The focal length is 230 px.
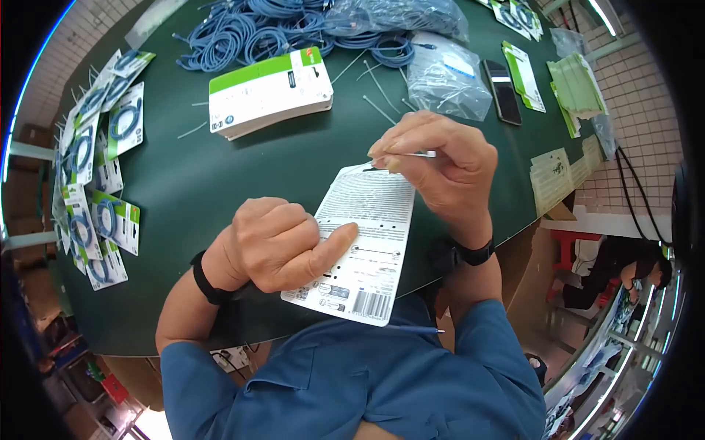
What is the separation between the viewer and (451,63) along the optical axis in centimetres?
29.4

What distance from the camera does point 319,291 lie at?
0.570 feet

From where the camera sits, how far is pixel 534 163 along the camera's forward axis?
36.5 centimetres

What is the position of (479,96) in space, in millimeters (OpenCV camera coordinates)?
(224, -202, 288)

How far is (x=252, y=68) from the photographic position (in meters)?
0.269

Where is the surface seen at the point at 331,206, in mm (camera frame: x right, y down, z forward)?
(-14, -11, 232)

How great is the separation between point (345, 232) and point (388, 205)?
0.051 m

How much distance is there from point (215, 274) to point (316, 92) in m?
0.267

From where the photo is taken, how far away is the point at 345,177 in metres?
0.263

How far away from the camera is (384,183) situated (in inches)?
9.07

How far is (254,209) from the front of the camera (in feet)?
0.594

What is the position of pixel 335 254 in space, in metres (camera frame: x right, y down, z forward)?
(-0.008, 0.030, 0.178)

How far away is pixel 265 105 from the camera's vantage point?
10.75 inches

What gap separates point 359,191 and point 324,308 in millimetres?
123

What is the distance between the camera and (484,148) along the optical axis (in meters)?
0.138

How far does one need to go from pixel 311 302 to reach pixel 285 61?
32.9 centimetres
